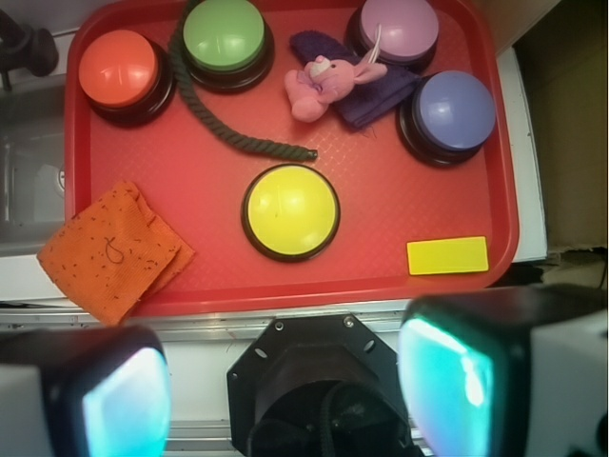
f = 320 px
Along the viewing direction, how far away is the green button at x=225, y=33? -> 26 centimetres
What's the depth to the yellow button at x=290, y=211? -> 25 centimetres
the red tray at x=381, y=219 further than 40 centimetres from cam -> nope
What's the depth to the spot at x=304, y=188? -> 26 centimetres
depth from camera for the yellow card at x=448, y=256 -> 28 centimetres
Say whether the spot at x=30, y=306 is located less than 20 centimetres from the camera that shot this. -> nope
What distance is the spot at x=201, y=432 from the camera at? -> 27 centimetres
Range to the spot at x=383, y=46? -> 26 centimetres
